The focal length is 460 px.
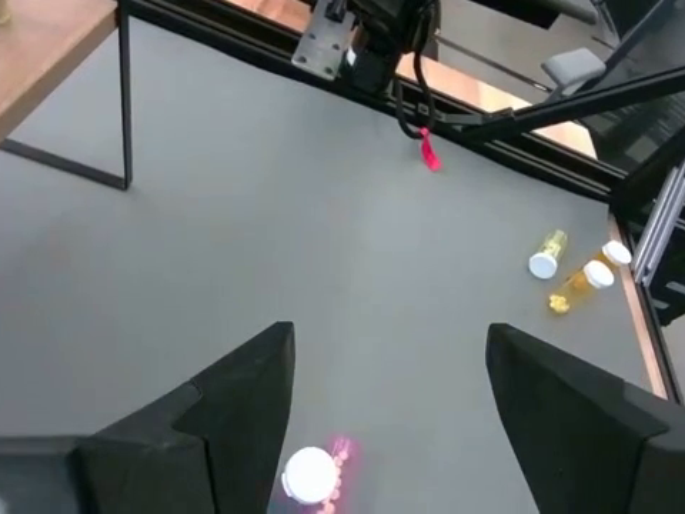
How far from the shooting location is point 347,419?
31.7cm

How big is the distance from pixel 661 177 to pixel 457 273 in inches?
12.03

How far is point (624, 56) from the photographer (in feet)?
4.707

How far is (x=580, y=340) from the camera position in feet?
1.419

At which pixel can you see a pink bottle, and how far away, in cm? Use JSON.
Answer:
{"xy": [314, 476], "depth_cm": 23.1}

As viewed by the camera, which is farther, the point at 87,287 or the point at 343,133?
the point at 343,133

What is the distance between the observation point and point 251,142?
43.5 cm

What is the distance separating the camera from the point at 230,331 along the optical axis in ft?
1.065

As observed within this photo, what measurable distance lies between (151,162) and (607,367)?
17.57 inches

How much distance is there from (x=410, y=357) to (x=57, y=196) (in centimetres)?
28.9

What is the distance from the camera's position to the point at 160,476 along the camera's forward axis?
4.8 cm

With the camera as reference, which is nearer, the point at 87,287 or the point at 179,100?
the point at 87,287

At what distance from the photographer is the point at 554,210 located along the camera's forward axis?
0.534 meters

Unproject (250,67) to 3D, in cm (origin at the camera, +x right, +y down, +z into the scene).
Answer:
(-9.8, -20.1, 49.5)

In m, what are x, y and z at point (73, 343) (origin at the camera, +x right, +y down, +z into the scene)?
(-0.167, 0.054, 0.287)

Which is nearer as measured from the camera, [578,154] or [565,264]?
[565,264]

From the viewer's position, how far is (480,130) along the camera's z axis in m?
0.526

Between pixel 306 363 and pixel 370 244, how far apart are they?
0.130m
